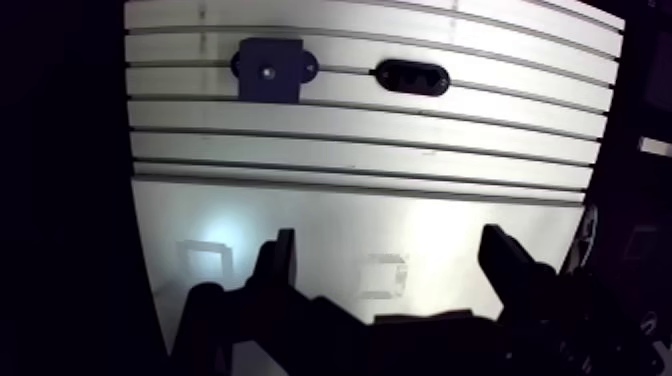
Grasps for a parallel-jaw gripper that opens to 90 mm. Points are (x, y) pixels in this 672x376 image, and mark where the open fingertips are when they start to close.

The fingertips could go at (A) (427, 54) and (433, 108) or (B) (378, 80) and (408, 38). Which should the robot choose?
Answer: A

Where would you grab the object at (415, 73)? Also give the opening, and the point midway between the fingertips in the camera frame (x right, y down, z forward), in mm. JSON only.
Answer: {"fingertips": [[412, 102], [417, 59]], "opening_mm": 61, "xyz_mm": [129, -153, 505]}

